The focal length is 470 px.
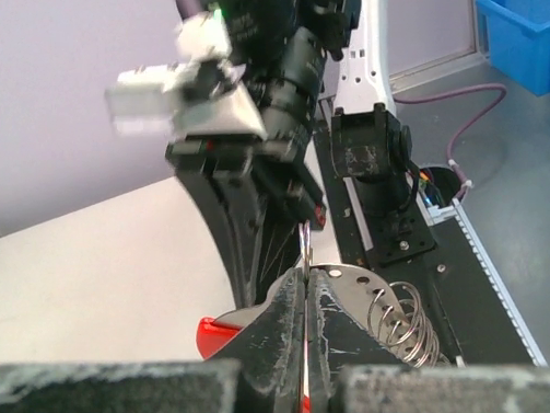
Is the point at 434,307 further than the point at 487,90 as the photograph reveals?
No

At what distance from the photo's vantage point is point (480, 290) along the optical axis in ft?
1.572

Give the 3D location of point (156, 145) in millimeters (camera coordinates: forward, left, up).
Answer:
(897, 217, 113)

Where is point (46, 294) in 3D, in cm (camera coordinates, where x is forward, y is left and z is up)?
(75.6, 35.5, -13.7)

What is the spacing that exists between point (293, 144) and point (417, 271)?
306 millimetres

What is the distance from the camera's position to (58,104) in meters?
0.832

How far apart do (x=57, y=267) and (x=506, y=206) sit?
2.264 ft

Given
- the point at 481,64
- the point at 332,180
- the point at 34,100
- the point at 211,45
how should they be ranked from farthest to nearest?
1. the point at 34,100
2. the point at 481,64
3. the point at 332,180
4. the point at 211,45

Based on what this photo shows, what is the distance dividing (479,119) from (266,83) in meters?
0.473

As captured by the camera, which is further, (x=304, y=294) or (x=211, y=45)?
(x=211, y=45)

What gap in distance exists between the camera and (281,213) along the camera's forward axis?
30.0 cm

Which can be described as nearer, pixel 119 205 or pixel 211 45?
pixel 211 45

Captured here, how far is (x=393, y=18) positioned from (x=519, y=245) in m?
0.449

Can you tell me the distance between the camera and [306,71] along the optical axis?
0.321m

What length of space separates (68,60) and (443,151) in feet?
1.982

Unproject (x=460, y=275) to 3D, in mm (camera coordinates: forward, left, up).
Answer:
(501, -206, -76)

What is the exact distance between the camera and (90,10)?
0.740 meters

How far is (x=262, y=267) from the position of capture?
0.297 meters

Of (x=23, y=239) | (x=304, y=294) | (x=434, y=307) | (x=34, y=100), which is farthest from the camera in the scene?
(x=23, y=239)

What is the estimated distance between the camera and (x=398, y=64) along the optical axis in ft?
2.691

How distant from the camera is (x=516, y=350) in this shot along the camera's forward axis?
0.421 metres

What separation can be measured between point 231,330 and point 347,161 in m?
0.371

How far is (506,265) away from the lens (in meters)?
0.490
